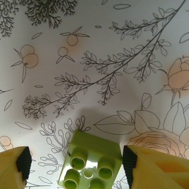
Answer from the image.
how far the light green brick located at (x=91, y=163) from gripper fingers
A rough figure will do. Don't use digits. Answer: one centimetre
